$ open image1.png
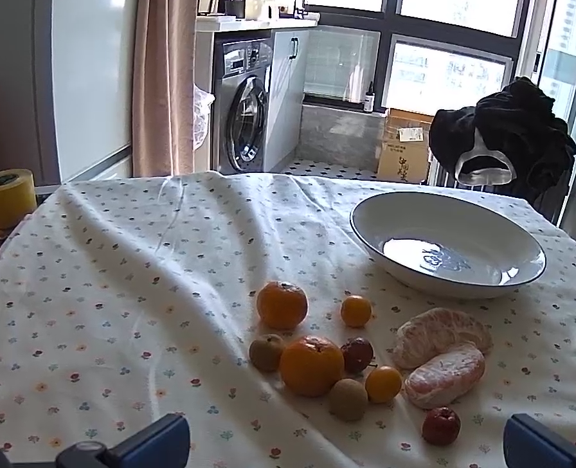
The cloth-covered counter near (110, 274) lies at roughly forty-three centimetres from the camera.
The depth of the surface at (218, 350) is thirty-three centimetres.
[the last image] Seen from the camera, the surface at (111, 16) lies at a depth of one hundred seven centimetres.
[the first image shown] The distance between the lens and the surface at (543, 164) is one hundred twenty-two centimetres.
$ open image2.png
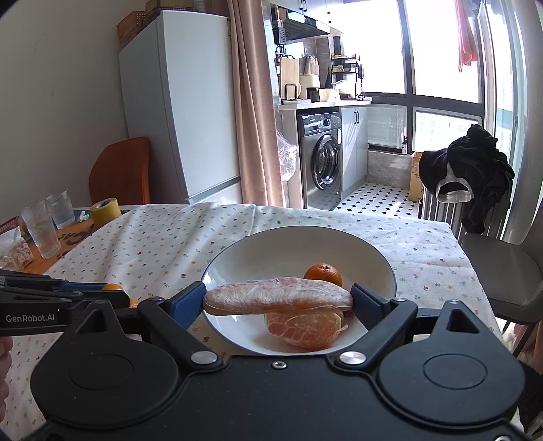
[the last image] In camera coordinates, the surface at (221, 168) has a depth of one hundred sixteen centimetres.
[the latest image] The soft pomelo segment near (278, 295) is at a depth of thirteen centimetres.
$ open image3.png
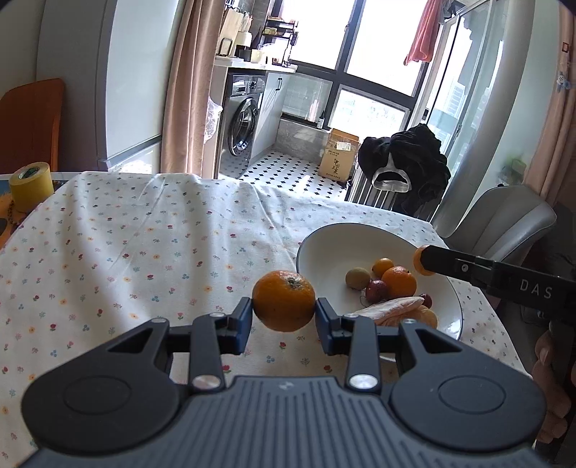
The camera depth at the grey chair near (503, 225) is eighty-three centimetres.
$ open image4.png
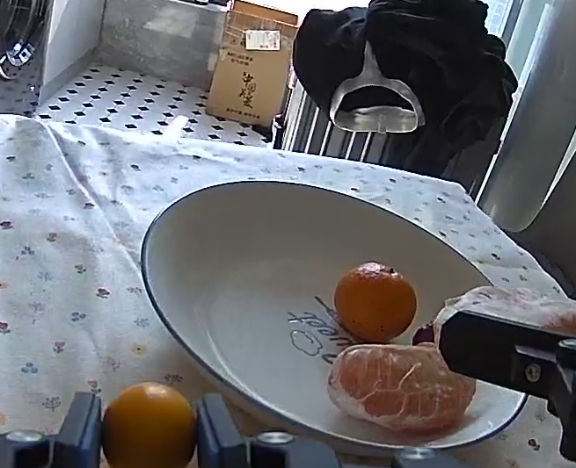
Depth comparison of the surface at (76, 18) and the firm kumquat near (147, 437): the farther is the surface at (76, 18).
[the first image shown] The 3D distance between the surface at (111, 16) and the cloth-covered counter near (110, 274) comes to ninety-two centimetres.
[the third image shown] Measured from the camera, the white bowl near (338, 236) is thirty-three centimetres away.
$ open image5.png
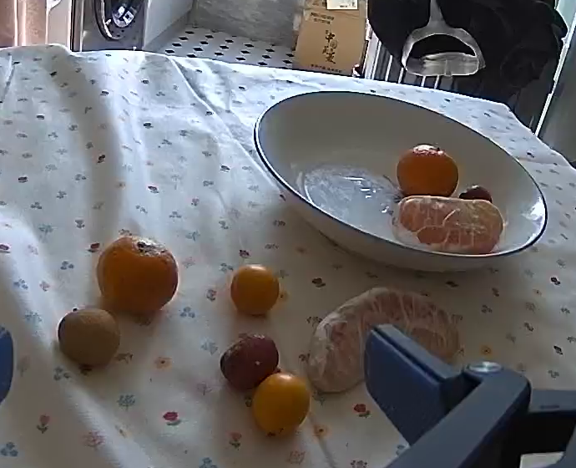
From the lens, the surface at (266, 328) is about thirty-one centimetres away.
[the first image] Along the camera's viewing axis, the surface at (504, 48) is two hundred fifty-two centimetres out.
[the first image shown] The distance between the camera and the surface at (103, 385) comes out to thirty centimetres.
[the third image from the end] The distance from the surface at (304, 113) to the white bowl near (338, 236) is two hundred sixty-one centimetres.
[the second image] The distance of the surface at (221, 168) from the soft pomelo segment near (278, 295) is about one hundred eleven centimetres.
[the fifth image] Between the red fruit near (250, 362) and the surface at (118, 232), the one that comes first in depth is the red fruit near (250, 362).
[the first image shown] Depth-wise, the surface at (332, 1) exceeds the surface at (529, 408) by two hundred forty-six centimetres.
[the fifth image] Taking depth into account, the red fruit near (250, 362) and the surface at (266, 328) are four centimetres apart.
